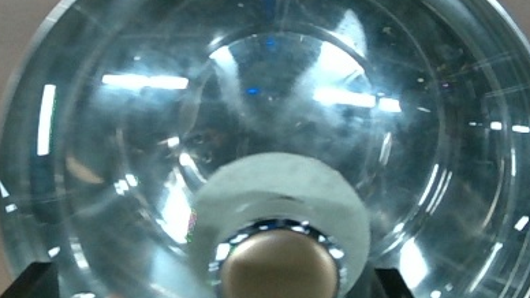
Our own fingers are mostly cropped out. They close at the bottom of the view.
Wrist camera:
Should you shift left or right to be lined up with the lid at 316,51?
Right.
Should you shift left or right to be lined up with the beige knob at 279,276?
Right.
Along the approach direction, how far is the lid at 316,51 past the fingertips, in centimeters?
~14.2 cm.
